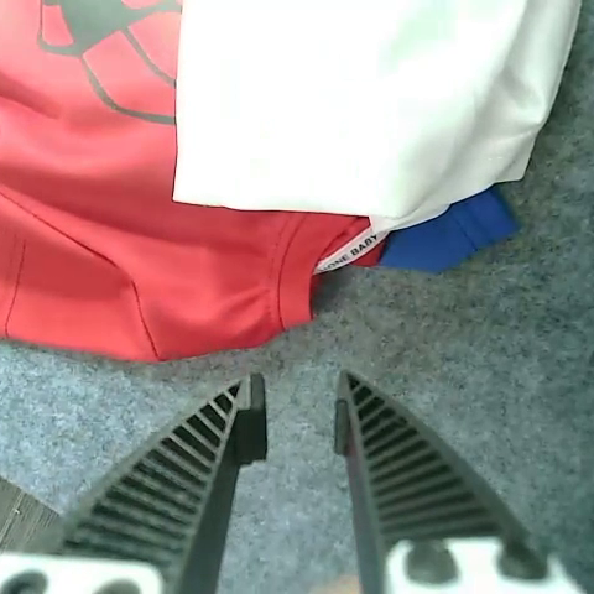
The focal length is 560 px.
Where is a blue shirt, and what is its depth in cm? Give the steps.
Position in the image: (448, 234)
Endpoints: (386, 266), (510, 209)
Size in pixels = √((510 - 386)² + (266 - 209)²) = 136 px
True size ≈ 5.3 cm
Depth = focal length · true size / size in pixels = 560 · 5.3 / 136 = 21.8 cm
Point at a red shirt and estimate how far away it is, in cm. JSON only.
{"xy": [90, 185], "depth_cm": 20.5}
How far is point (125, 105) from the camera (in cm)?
19.4
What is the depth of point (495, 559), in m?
0.075
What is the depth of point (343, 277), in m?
0.243
